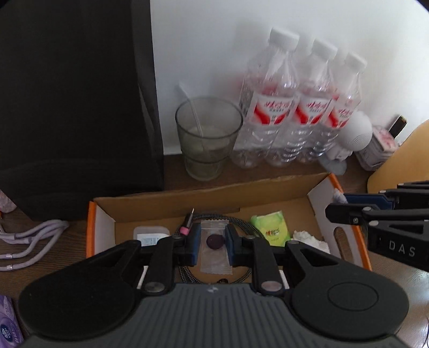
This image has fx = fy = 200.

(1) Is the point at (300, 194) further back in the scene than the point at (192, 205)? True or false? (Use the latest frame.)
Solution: true
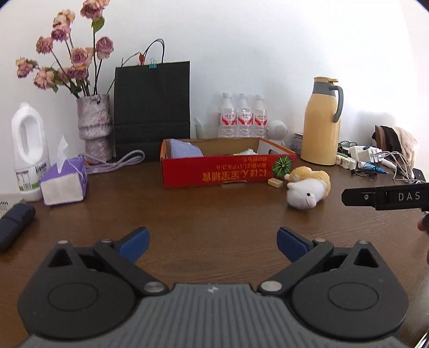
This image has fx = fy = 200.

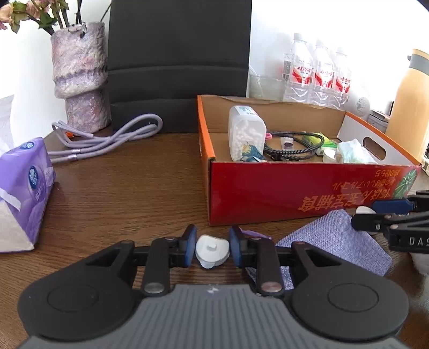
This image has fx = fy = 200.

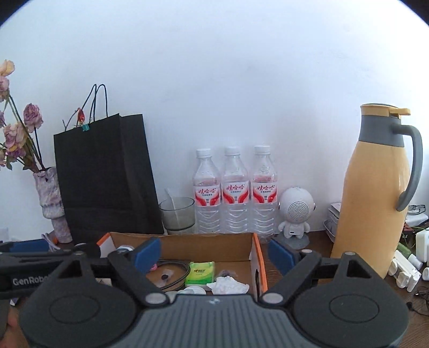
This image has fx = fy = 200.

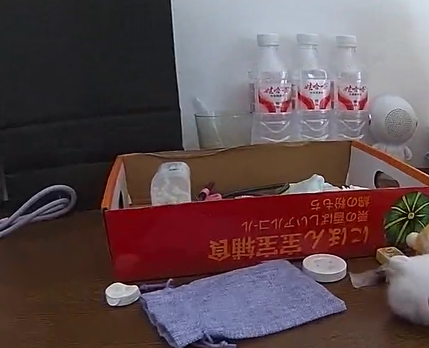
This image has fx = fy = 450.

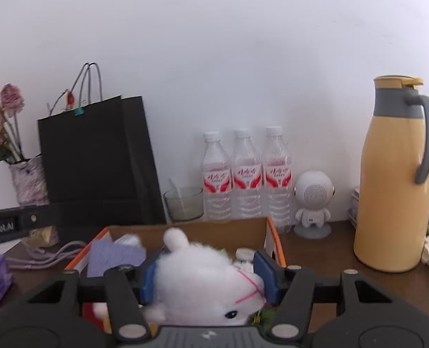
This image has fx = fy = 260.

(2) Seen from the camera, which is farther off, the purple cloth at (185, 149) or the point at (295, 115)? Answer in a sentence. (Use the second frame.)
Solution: Checking the purple cloth at (185, 149) against the point at (295, 115), the farther from the camera turns out to be the point at (295, 115).
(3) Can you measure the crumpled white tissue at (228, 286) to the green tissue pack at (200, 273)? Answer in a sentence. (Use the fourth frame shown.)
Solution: The crumpled white tissue at (228, 286) and the green tissue pack at (200, 273) sit about 6.9 centimetres from each other.
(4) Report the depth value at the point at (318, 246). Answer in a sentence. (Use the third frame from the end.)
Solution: The point at (318, 246) is at a depth of 42.1 centimetres.
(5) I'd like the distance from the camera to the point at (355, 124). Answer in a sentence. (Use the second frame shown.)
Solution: Seen from the camera, the point at (355, 124) lies at a depth of 85.5 centimetres.
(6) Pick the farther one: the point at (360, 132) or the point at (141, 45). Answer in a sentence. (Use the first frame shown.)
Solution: Of the point at (360, 132) and the point at (141, 45), the one farther from the camera is the point at (360, 132).
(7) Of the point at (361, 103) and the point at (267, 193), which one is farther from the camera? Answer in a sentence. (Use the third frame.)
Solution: Given the point at (267, 193) and the point at (361, 103), the farther one from the lens is the point at (361, 103).
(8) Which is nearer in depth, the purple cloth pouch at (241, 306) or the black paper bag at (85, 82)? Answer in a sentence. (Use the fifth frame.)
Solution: When the purple cloth pouch at (241, 306) and the black paper bag at (85, 82) are compared by distance to the camera, the closer is the purple cloth pouch.
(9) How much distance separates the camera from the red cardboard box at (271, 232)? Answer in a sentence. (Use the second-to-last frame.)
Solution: The picture puts the red cardboard box at (271, 232) at a depth of 39.9 centimetres.
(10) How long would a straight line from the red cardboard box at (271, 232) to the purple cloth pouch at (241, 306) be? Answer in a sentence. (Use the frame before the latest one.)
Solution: The purple cloth pouch at (241, 306) lies at a distance from the red cardboard box at (271, 232) of about 8.8 centimetres.
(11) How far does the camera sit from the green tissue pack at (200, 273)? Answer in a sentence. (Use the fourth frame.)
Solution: Relative to the camera, the green tissue pack at (200, 273) sits at a depth of 34.7 centimetres.
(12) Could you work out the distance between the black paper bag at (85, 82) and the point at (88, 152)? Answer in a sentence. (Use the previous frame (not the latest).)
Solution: The Euclidean distance from the black paper bag at (85, 82) to the point at (88, 152) measures 9.7 centimetres.
